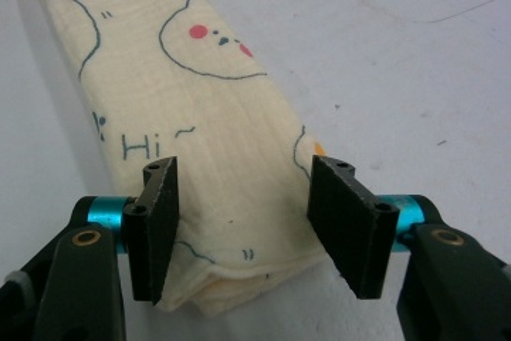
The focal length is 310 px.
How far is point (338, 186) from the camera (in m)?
0.076
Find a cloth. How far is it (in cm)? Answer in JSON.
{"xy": [186, 101], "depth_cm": 11.5}
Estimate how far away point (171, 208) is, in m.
0.083
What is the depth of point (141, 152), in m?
0.104
